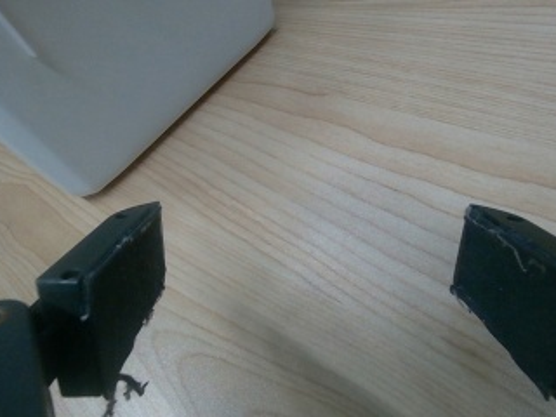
depth reading for pixel <59, 86>: 14.8cm
range delta pixel <181, 113> minus pixel <219, 270>: 5.6cm
lens-to-pixel <0, 325> distance: 5.7cm
pixel <165, 68> distance from viewpoint: 18.1cm
pixel <58, 80> depth (from camera): 14.7cm
